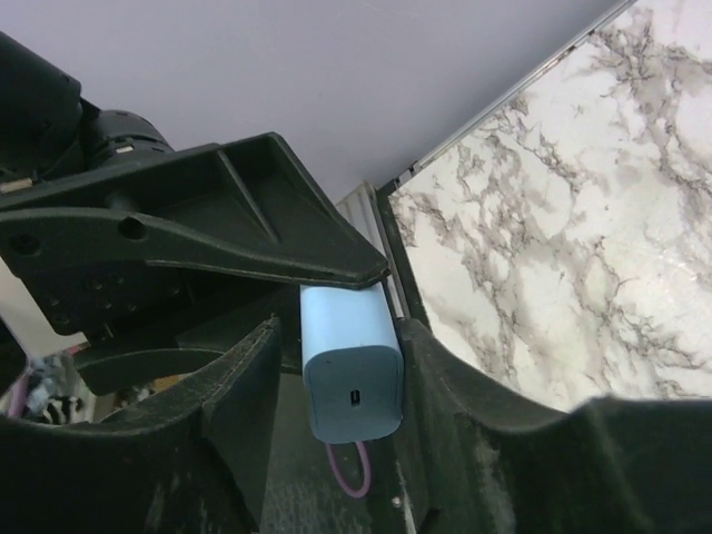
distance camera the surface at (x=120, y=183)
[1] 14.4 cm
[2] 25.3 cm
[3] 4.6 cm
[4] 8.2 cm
1
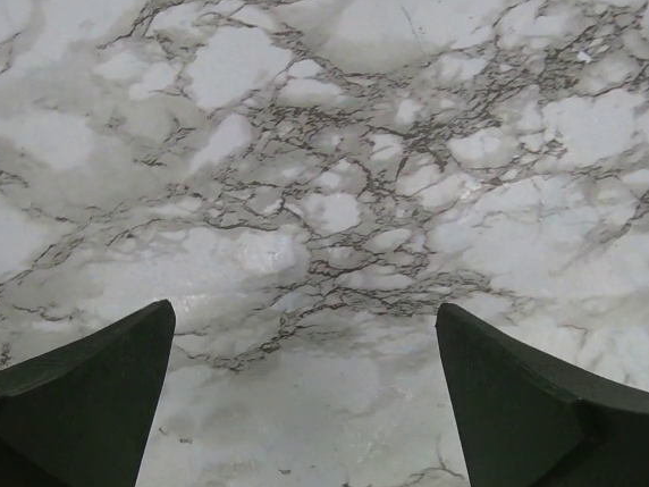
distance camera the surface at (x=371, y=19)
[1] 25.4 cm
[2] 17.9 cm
1
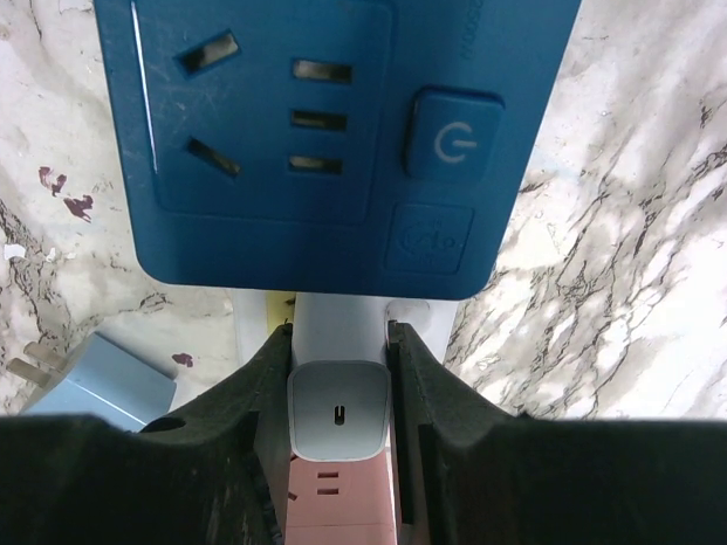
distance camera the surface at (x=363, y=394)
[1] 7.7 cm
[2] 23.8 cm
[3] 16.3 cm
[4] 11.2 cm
4
